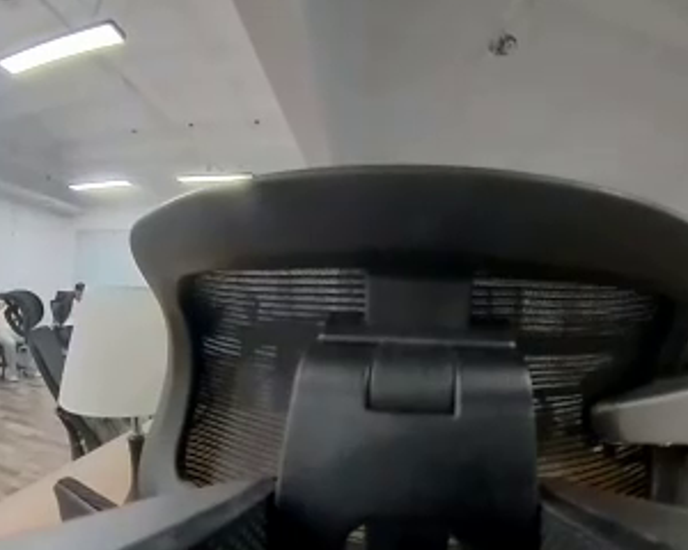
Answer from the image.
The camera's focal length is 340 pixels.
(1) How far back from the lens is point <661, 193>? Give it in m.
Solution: 4.21 m.
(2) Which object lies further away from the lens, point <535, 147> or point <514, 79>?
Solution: Point <535, 147>.
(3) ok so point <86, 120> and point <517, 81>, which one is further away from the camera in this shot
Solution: Point <86, 120>.
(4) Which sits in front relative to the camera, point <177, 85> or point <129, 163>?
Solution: Point <177, 85>.
